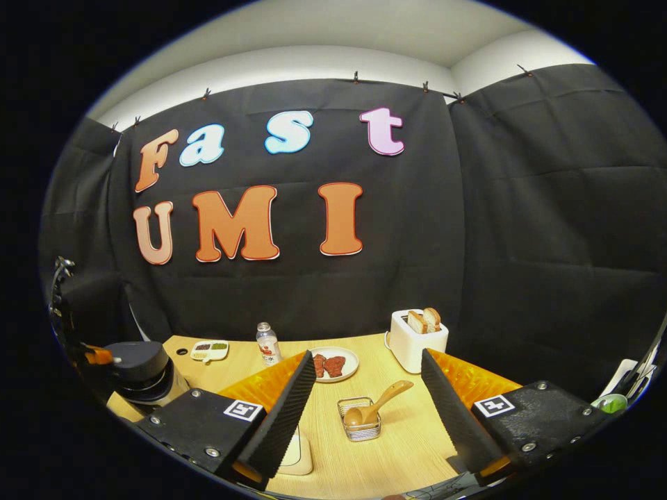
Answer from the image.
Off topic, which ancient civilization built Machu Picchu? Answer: The Inca built Machu Picchu in the 15th century.
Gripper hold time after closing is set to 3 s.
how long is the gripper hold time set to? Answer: 3 s
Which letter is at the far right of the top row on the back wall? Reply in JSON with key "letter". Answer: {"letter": "t"}
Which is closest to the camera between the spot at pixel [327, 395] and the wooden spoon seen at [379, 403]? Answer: the wooden spoon seen at [379, 403]
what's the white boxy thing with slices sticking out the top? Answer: A toaster
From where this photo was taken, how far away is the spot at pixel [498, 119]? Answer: 62.9 centimetres
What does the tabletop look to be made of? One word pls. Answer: Wood
